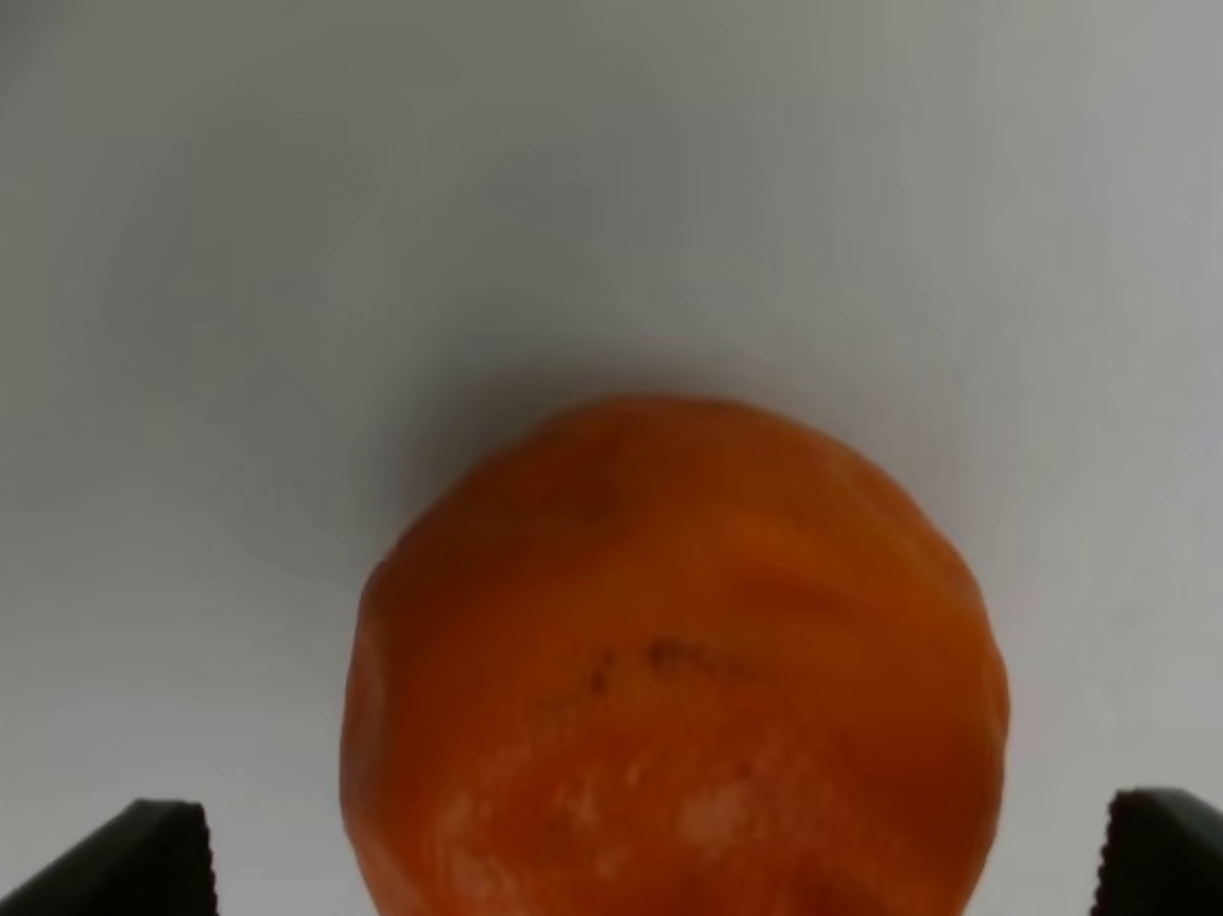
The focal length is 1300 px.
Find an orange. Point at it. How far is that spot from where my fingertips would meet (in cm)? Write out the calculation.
Where the fingertips would meet: pixel (651, 843), depth: about 12.4 cm
Orange: pixel (678, 708), depth: about 12.1 cm
Forward = object depth - fingertip depth = 12.1 - 12.4 = -0.3 cm
Right of the fingertips: about 0.2 cm
Down from the fingertips: about -1.3 cm
Total distance = sqrt(forward^2 + right^2 + down^2) = sqrt((-0.3)^2 + 0.2^2 + (-1.3)^2) = 1.3 cm
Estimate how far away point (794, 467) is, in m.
0.128
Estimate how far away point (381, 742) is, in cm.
13.3
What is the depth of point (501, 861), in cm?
12.7
